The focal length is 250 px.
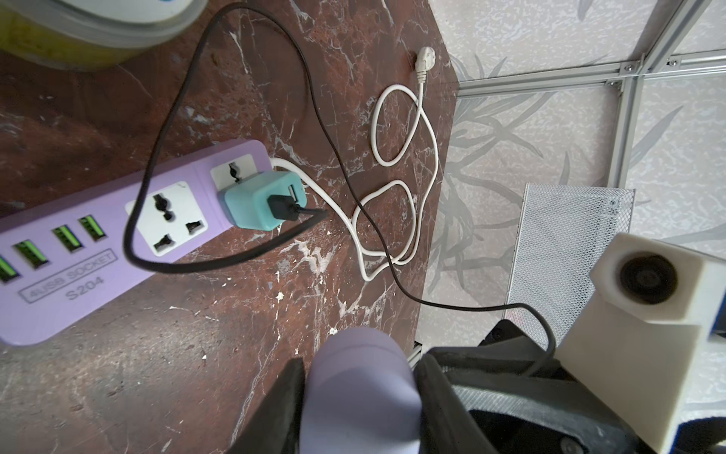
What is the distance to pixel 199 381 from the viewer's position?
0.714 feet

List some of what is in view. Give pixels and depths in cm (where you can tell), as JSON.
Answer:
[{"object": "long purple power strip", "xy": [79, 275], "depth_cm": 12.7}, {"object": "thin black cable", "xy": [314, 98]}, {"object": "lavender pill-shaped plastic headset case", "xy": [355, 361], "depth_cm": 7.8}]

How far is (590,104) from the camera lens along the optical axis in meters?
0.613

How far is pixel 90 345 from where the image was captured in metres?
0.157

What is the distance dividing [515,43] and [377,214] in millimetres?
520

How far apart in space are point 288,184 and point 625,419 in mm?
209

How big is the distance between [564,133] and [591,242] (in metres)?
0.264

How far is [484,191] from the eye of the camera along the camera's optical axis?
72.4 cm

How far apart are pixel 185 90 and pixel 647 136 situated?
844 mm

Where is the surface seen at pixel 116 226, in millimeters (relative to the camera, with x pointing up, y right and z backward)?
(0, -131, -136)

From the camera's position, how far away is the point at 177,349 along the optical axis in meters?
0.199

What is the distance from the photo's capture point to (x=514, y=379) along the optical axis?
0.104 metres

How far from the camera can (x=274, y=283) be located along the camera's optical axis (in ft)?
0.887

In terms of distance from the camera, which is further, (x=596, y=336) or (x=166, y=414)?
(x=166, y=414)

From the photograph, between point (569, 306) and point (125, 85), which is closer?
point (125, 85)

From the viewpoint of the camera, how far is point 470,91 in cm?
74.0

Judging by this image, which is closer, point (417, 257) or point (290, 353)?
point (290, 353)

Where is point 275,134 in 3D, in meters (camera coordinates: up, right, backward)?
(0.081, -0.082, -0.243)
